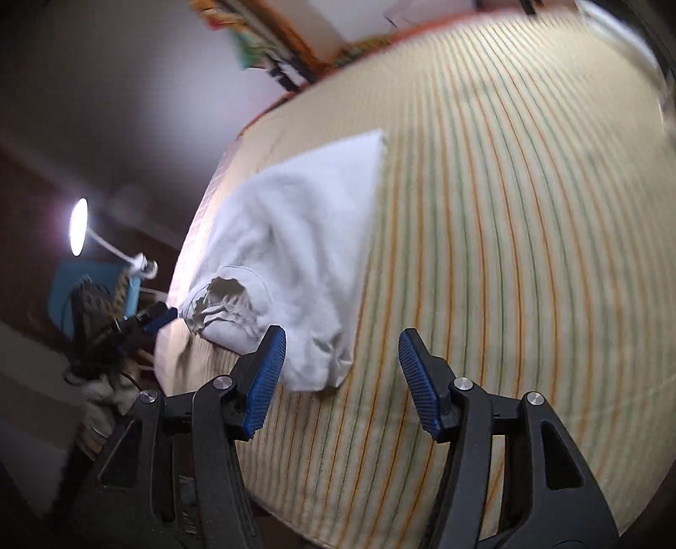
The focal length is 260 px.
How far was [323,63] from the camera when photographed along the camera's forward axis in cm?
36.9

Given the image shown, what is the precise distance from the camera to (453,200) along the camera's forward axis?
5.33 inches

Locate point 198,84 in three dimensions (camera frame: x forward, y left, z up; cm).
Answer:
(45.9, 35.2, 45.9)

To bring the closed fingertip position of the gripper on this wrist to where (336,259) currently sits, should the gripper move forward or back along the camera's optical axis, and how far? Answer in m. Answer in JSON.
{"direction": "forward", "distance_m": 0.025}

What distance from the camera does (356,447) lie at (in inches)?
4.57

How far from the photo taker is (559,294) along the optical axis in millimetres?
80

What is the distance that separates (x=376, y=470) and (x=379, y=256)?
0.125 m

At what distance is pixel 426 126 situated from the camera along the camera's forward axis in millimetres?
172

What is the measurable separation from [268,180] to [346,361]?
17.2 cm

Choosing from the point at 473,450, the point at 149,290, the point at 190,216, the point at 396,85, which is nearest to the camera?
the point at 473,450

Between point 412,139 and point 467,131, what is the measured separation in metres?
0.046

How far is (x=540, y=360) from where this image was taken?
76 millimetres

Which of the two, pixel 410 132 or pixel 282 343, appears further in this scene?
pixel 410 132

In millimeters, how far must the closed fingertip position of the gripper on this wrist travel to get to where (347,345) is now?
13

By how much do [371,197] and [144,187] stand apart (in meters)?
1.345

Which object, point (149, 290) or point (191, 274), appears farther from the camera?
point (149, 290)

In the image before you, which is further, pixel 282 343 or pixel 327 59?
pixel 327 59

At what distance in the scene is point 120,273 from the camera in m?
0.621

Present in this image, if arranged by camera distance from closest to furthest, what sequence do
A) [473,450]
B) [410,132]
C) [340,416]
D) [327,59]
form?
1. [473,450]
2. [340,416]
3. [410,132]
4. [327,59]

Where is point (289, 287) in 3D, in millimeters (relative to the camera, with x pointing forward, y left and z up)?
(167, 32, -14)

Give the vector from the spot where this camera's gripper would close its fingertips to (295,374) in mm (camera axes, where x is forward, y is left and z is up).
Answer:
(6, 25, -24)

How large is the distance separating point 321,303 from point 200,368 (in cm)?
20.8

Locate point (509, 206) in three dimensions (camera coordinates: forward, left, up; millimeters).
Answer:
(110, -89, 31)

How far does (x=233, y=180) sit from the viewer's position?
0.416m

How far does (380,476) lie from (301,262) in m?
0.136

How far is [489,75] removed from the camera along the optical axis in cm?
14.5

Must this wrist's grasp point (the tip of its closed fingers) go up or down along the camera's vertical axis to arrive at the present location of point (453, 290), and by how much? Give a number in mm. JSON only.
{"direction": "up", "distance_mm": 25}
